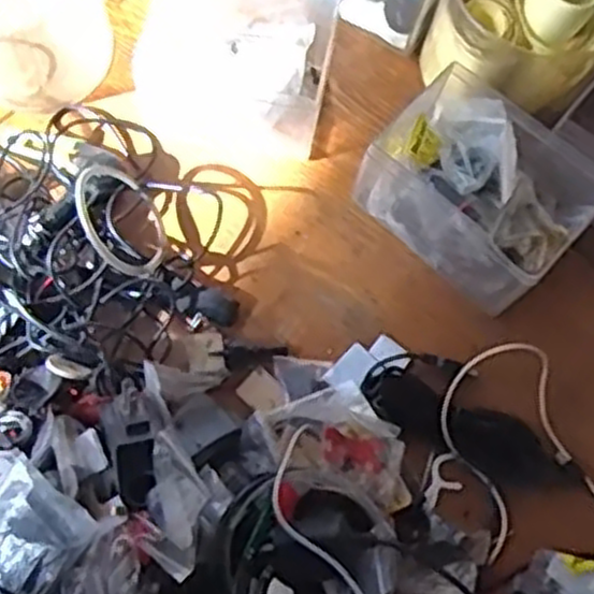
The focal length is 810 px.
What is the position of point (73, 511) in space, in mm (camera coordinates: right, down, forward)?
(-135, 128, 494)

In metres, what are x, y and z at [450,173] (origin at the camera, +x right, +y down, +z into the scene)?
(0.102, -0.085, 0.569)

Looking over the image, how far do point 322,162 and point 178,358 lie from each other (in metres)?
0.189

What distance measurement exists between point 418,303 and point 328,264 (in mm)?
69

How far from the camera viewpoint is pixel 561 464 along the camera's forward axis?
58.6 centimetres

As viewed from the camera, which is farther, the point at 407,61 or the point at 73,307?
the point at 407,61

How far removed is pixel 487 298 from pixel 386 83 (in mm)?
190

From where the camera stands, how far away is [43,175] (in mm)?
608

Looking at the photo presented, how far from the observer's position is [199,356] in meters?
0.582

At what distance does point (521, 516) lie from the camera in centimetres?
57.8

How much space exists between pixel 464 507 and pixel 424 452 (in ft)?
0.133

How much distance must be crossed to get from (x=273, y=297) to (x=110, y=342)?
0.126 m

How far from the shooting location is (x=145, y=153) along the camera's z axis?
0.625 meters

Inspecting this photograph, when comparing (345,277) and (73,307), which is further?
(345,277)

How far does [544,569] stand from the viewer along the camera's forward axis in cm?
56.1

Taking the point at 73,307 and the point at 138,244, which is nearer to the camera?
the point at 73,307

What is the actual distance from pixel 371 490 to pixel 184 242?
0.708 feet

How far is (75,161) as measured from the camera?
620mm

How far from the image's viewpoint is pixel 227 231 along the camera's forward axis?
0.615 m

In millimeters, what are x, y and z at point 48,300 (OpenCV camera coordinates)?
(-171, 3, 547)

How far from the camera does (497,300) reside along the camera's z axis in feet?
1.975
